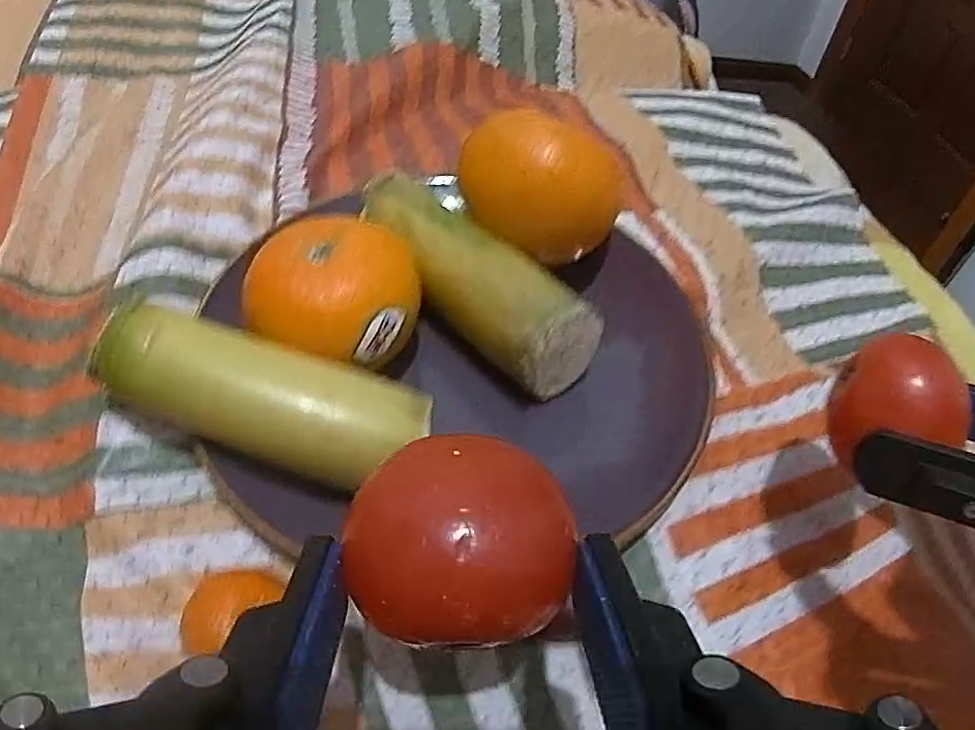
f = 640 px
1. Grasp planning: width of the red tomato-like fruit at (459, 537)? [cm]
4.3 centimeters
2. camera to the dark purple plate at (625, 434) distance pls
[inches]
8.5 inches
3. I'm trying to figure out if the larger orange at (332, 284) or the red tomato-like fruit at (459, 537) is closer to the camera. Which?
The red tomato-like fruit
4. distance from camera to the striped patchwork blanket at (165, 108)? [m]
0.331 meters
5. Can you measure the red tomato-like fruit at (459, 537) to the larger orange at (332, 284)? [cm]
12.0 centimeters
